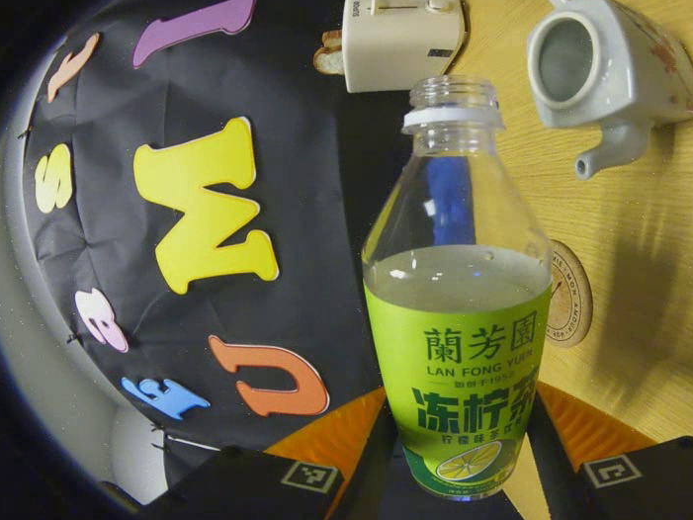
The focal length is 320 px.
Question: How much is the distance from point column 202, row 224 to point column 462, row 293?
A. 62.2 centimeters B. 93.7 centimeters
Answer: A.

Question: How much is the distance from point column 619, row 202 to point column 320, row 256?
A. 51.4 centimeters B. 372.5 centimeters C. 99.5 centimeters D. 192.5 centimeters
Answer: A.

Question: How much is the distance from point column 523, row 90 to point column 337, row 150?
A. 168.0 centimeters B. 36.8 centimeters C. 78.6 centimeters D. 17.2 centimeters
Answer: B.

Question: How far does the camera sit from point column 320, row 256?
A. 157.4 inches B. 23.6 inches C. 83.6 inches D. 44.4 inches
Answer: B.

